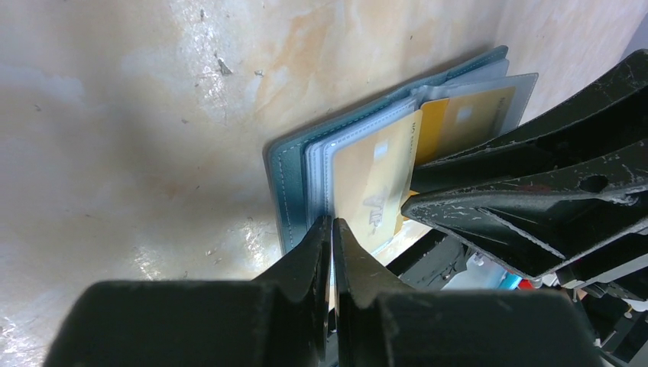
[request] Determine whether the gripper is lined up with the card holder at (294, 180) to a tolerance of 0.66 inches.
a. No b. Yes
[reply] a.
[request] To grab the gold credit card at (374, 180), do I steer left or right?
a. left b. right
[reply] b.
